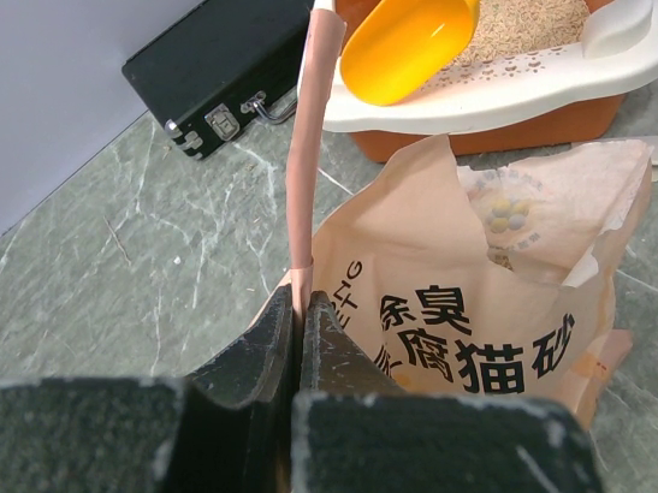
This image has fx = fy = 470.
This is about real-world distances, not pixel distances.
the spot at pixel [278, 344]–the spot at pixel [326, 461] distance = 66 millimeters
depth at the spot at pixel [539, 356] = 182 millimeters
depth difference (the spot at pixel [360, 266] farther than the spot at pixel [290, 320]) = 52 millimeters
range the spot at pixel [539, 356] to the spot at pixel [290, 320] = 116 millimeters
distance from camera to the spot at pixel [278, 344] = 96 millimeters
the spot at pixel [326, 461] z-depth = 31 millimeters
